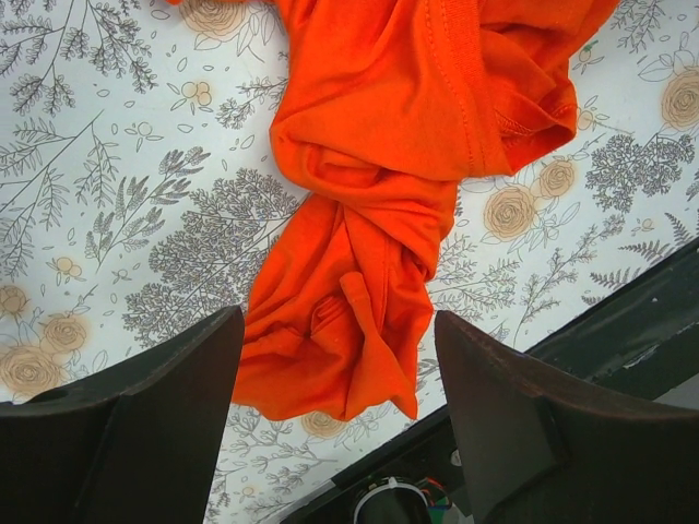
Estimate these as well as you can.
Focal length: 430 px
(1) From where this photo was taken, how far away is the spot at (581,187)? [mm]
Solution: 312 millimeters
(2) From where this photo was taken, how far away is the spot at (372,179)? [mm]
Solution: 243 millimeters
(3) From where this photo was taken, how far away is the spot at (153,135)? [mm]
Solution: 264 millimeters
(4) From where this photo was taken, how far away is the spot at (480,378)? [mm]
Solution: 101 millimeters
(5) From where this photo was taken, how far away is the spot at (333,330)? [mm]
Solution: 273 millimeters
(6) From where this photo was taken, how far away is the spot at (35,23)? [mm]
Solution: 237 millimeters
